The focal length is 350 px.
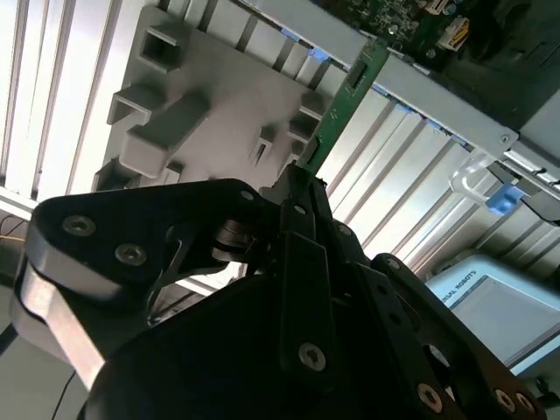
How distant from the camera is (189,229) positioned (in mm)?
97

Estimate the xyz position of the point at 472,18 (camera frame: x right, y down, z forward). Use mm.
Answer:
(162, -158, 286)

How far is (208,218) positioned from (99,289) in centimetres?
3.8

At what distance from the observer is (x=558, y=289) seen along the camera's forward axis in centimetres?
45.6

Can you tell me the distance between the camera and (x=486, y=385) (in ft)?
0.28

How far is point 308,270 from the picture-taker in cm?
9.0

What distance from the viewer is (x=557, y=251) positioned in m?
0.43

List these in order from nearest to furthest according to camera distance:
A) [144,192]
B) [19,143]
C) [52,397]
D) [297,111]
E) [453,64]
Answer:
[144,192] < [453,64] < [297,111] < [19,143] < [52,397]

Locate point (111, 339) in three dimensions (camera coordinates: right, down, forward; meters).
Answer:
(-0.032, 0.026, 0.066)

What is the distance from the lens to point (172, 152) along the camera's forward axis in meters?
0.25

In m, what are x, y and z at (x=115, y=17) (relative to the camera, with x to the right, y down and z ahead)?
(-0.156, -0.181, 0.326)

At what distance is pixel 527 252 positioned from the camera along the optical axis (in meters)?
0.43

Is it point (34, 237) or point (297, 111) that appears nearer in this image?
point (34, 237)

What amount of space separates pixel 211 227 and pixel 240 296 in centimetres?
3.1

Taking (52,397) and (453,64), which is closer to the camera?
(453,64)

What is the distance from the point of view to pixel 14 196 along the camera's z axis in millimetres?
439

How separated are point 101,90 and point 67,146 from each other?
0.09 meters

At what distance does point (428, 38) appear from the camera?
0.991 feet

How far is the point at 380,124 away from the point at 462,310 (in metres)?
0.27

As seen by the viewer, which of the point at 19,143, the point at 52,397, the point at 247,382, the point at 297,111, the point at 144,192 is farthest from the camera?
the point at 52,397

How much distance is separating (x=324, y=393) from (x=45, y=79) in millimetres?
427

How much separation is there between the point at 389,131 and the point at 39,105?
381 mm

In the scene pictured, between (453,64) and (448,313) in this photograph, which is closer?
(448,313)
